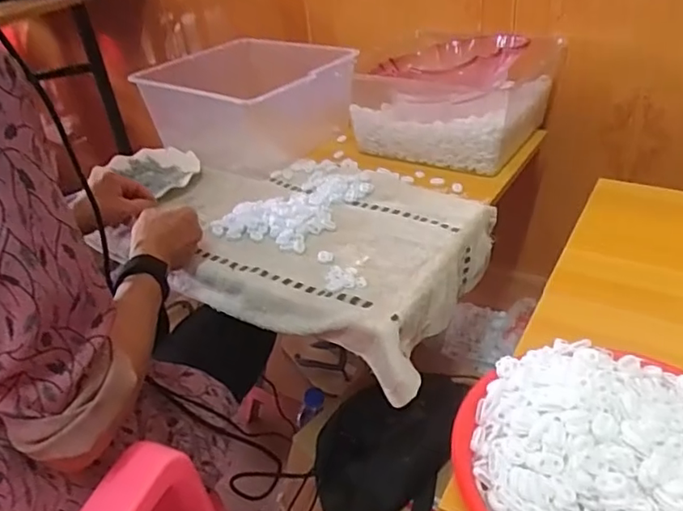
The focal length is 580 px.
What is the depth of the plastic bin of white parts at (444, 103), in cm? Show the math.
Endpoints: (351, 103), (548, 103)
Real span: about 33.5 cm
Span in pixels = 548 - 351 = 197 px
Distance = focal length * real span / span in pixels = 580 * 33.5 / 197 = 98.6 cm
